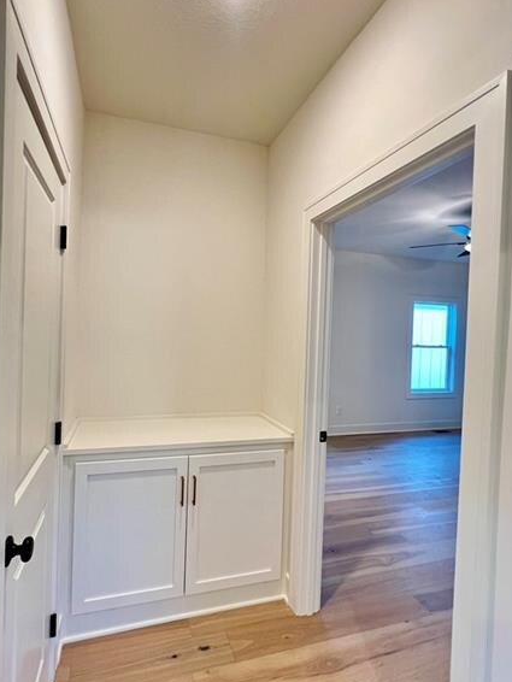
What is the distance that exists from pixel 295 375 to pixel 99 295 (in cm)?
120

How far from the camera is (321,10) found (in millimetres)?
1487

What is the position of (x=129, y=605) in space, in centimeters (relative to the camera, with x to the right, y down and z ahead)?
(-62, 128, 186)

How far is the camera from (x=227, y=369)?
2485 mm

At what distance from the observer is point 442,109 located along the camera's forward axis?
1162 mm

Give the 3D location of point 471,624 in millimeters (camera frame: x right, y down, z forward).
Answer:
(552, 731, 1026)

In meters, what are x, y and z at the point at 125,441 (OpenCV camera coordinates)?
(-0.64, 0.49, 1.88)

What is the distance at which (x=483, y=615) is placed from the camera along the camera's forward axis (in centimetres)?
100

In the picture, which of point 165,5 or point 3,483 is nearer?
point 3,483

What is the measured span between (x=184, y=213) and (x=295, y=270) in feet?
2.65

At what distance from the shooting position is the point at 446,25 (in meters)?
1.16

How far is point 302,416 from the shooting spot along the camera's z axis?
197cm

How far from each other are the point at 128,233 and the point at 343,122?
1297 mm

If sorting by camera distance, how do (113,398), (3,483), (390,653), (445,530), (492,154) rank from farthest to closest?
(445,530) → (113,398) → (390,653) → (492,154) → (3,483)

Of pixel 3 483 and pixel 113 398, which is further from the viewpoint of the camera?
pixel 113 398

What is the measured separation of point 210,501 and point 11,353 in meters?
1.42

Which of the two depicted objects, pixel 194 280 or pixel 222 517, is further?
pixel 194 280

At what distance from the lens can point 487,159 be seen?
99cm

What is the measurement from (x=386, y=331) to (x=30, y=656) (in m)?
5.56

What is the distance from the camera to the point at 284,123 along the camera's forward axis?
7.45 ft

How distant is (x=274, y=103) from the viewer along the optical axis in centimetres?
207

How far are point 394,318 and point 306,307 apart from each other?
4424mm

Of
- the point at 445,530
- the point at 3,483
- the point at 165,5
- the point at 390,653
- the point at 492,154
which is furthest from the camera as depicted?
the point at 445,530
